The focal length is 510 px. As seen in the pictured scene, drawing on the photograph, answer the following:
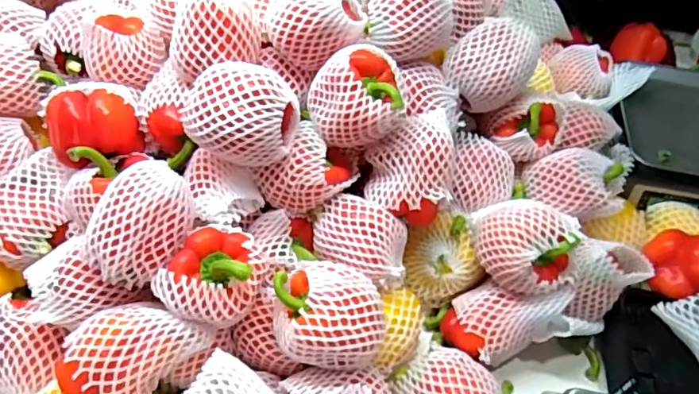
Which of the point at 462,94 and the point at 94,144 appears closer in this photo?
the point at 94,144

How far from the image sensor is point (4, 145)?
1.817 feet

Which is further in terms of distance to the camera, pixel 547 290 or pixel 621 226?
pixel 621 226

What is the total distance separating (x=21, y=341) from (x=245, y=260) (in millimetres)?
242

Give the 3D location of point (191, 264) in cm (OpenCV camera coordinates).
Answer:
(-14.6, 6.2, 46.6)

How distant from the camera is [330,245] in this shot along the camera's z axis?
20.76 inches

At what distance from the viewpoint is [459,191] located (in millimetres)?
608

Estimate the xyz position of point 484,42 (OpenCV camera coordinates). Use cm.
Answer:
(15.6, -17.9, 58.7)

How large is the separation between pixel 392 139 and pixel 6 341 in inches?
17.50

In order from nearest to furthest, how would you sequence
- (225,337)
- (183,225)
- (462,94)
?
(183,225), (225,337), (462,94)

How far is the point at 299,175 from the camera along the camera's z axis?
0.52 m

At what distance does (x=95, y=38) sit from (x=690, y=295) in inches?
27.26

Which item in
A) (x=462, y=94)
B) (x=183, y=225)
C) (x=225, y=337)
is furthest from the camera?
(x=462, y=94)

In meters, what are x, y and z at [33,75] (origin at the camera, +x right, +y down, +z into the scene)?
(-0.353, -0.136, 0.567)

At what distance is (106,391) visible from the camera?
0.43 meters

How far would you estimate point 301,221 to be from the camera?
564 millimetres

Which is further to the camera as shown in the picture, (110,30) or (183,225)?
(110,30)

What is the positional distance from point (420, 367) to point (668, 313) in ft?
0.90

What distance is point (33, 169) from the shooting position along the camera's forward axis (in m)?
0.56

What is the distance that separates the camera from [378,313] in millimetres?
473

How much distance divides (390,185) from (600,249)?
24.1 centimetres

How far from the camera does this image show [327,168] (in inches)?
20.38

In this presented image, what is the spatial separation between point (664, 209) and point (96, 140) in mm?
692
